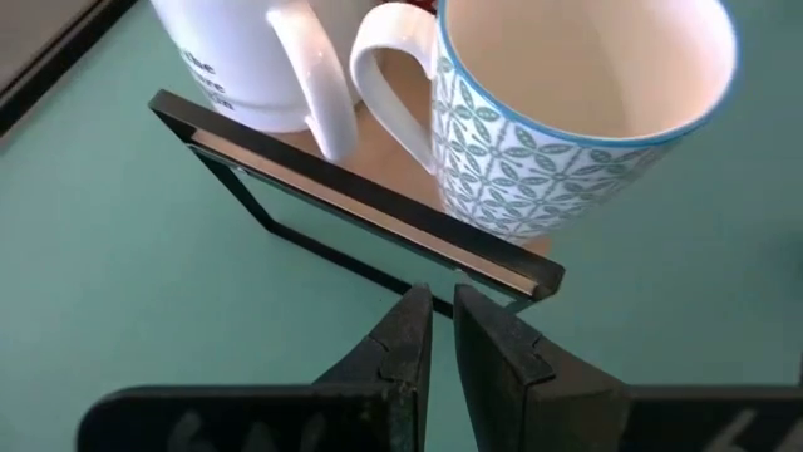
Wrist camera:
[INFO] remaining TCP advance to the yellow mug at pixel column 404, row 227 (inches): No yellow mug in view
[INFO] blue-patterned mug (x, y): column 566, row 113
